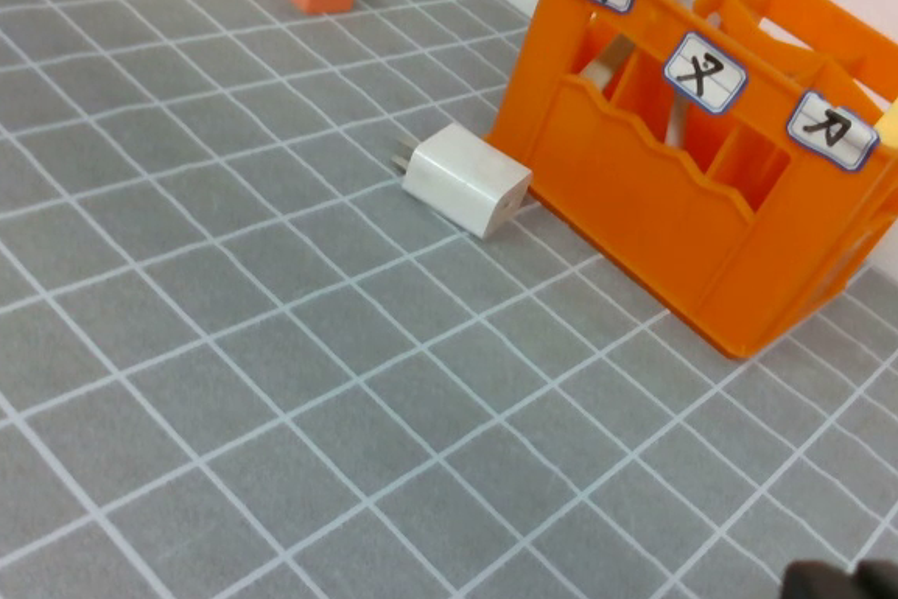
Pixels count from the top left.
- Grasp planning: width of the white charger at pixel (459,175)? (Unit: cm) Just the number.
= 6.0
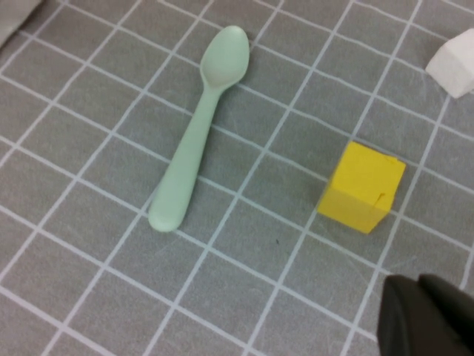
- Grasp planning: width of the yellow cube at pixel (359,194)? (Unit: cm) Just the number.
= 3.6
